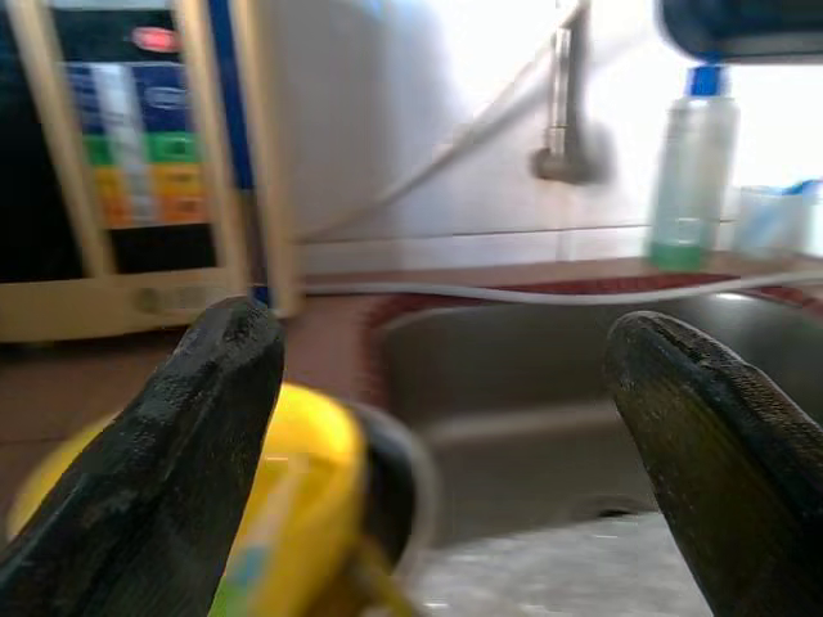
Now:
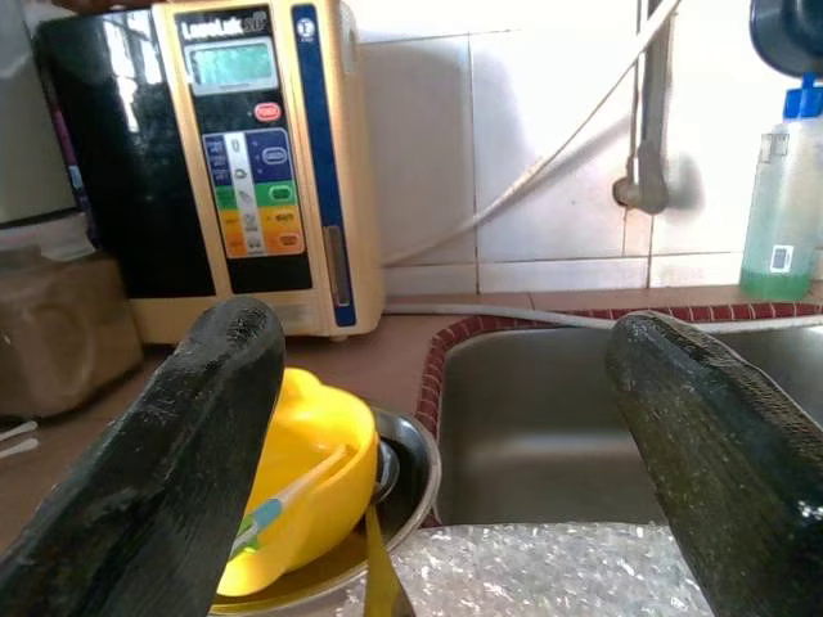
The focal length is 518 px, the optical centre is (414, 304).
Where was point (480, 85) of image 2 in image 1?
[397, 41]
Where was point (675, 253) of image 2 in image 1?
[590, 227]
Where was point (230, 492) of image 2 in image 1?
on the gripper
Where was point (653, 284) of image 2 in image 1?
[571, 257]
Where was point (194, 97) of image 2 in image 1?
[52, 9]
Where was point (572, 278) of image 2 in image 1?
[493, 253]
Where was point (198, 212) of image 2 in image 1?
[61, 169]
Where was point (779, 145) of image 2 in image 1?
[685, 121]
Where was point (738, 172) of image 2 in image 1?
[645, 147]
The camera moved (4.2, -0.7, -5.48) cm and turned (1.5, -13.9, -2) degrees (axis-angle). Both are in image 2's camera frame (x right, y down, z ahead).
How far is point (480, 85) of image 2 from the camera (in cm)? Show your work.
Match in image 1: (397, 41)
Lens distortion: small
Corrected for the turn = (397, 41) rotated by (-1.5, 13.9, 2) degrees = (533, 54)
Parallax in x = 533 - 480 = 53 px
Pixels from centre = 533 - 414 = 119 px
Depth = (focal length · move right - pixels from centre · move ahead) / parallax = (518 · 4.2 - 119 · (-5.48)) / 53 = (2175.6 - (-652.12)) / 53 = 2827.72 / 53 = 53.4 cm
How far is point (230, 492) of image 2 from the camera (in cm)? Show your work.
Match in image 1: it moves with the camera, so can't triangulate
Depth ≈ 7.6 cm
